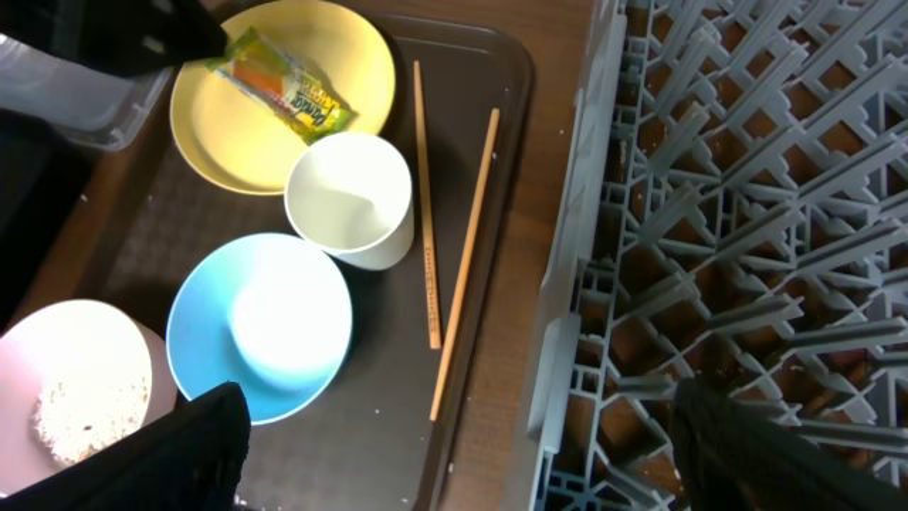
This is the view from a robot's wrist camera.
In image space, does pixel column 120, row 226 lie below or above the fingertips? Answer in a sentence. In the image, pixel column 120, row 226 is above the fingertips.
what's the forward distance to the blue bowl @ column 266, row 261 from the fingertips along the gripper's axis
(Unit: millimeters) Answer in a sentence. Projected onto the approach axis, the distance from the fingertips to the blue bowl @ column 266, row 261 comes to 218 millimeters.
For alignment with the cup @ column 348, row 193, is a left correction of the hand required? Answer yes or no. yes
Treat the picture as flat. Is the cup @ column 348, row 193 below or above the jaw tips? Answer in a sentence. In the picture, the cup @ column 348, row 193 is above the jaw tips.
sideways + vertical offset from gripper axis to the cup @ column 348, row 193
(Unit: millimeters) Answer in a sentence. To center the cup @ column 348, row 193 on the tool axis, the gripper moves 75 millimeters to the left and 28 millimeters down.
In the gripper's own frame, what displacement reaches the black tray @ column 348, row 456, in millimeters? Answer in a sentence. In the tool frame, the offset from the fingertips to the black tray @ column 348, row 456 is 68 millimeters to the left, 179 millimeters down and 150 millimeters forward.
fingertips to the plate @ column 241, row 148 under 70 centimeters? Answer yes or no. yes
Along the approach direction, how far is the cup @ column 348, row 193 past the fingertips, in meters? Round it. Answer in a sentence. The forward distance from the fingertips along the tool axis to the cup @ column 348, row 193 is 0.25 meters.
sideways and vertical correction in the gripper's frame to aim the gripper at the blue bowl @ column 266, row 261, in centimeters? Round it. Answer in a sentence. To center the blue bowl @ column 266, row 261 on the tool axis, the gripper moves 13 centimeters to the left and 7 centimeters down.
